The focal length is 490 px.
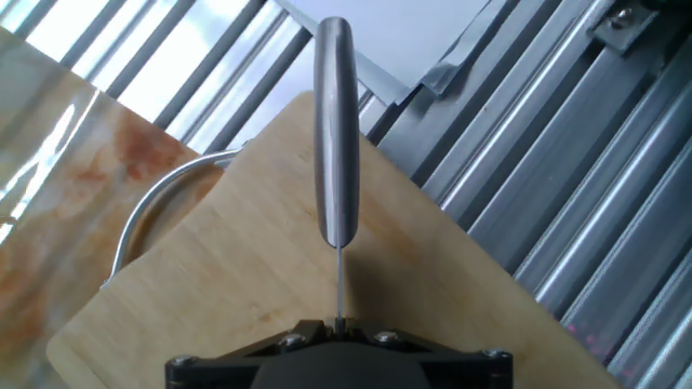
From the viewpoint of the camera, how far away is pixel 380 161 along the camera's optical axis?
0.981 ft

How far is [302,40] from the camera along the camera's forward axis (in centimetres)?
32.8

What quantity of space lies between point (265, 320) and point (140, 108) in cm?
16.3

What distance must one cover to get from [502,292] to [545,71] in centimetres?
14.5

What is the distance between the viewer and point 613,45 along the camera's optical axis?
0.313 metres

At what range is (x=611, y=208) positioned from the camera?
1.011 feet

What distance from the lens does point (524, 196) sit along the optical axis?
0.311 m

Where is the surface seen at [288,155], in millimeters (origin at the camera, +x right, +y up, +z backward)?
(-38, 22, -302)

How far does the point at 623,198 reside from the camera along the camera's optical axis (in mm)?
308

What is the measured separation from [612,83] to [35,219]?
0.385 meters

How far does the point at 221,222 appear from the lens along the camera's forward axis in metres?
0.299

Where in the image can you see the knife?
[332, 129]

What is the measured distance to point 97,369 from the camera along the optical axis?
29.2 cm

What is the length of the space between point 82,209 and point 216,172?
0.091 meters

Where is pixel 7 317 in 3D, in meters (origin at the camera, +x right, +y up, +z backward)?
(-0.221, -0.082, -0.315)

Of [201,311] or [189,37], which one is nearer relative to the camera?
[201,311]

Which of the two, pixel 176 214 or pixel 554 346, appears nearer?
pixel 554 346

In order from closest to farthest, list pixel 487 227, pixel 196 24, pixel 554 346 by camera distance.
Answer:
pixel 554 346, pixel 487 227, pixel 196 24
